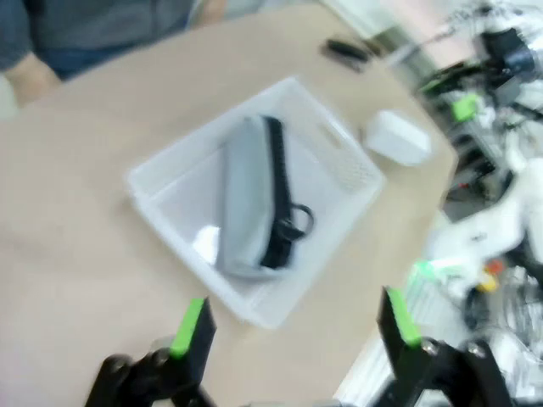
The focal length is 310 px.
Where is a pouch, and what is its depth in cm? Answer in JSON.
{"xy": [250, 203], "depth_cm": 35.7}
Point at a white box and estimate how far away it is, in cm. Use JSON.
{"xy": [399, 137], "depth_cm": 54.1}
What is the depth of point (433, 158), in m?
0.736
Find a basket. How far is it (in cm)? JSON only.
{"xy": [161, 199], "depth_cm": 36.1}
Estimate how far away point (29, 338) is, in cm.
23.1
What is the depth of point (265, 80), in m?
0.516
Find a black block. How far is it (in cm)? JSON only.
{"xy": [348, 51], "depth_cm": 67.4}
